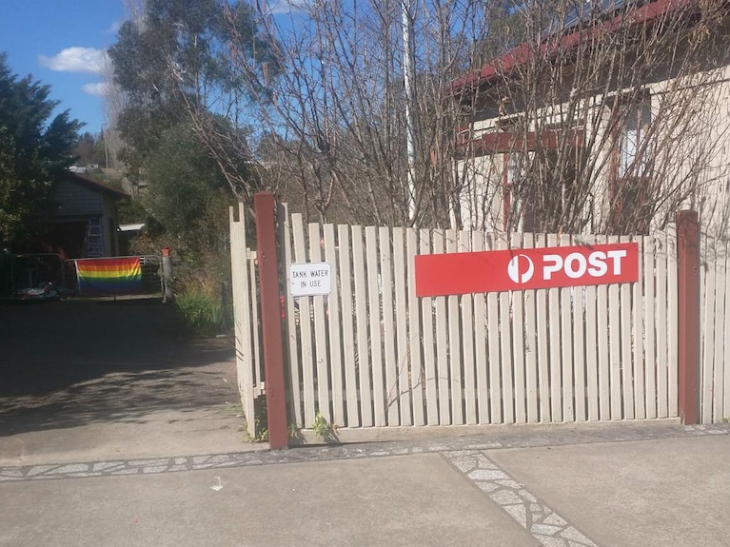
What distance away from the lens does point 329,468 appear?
559 cm

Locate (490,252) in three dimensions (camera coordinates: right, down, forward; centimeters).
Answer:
(96, -16, 609)

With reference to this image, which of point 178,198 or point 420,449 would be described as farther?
point 178,198

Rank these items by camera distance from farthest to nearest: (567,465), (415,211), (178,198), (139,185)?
(139,185) → (178,198) → (415,211) → (567,465)

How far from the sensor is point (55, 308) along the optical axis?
20.1 m

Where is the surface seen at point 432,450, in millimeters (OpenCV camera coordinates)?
(506, 1324, 5940)

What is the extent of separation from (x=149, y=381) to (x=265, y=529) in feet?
16.7

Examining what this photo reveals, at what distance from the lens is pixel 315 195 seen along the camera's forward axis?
762 centimetres

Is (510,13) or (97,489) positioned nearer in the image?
(97,489)

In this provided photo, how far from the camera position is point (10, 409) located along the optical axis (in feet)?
25.8

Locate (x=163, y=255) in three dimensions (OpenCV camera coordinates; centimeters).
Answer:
(-534, -48, 2106)

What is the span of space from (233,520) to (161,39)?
21298 millimetres

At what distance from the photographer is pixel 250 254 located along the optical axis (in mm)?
6050

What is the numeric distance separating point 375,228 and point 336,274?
451 millimetres

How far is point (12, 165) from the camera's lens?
2395cm

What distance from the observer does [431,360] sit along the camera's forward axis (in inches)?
239

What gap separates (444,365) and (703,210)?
168 inches

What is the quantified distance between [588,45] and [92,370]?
7012 mm

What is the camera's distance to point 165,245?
2554cm

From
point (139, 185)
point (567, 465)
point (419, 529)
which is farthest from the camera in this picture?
point (139, 185)

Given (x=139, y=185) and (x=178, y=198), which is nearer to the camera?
(x=178, y=198)

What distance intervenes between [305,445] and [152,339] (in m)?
8.09

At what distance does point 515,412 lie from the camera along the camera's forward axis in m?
6.29
